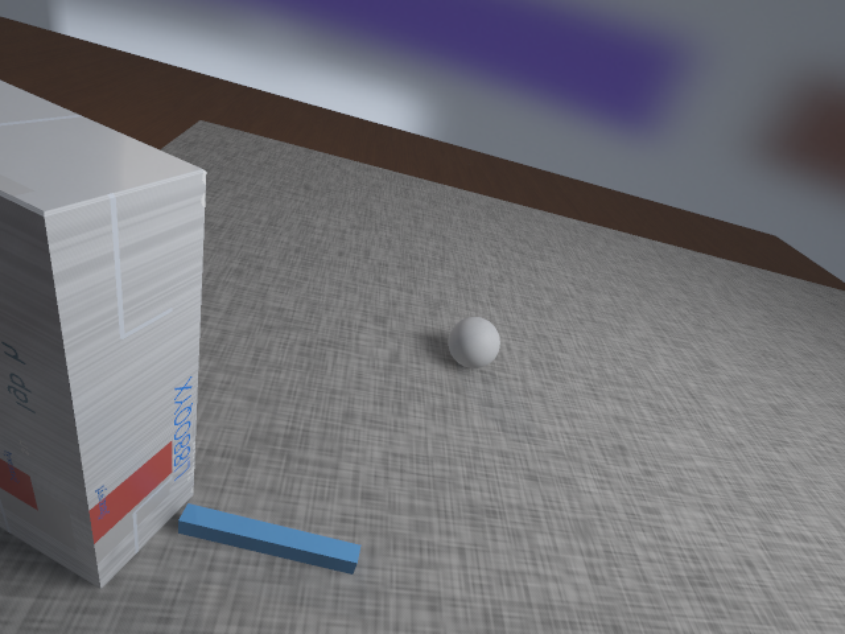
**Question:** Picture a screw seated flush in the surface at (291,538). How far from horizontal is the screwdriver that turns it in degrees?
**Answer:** 90°

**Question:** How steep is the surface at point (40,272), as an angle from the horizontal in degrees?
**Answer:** 90°

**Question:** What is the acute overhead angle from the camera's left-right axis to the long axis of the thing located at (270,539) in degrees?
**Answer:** 5°

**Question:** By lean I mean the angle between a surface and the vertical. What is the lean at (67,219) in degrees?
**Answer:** 0°

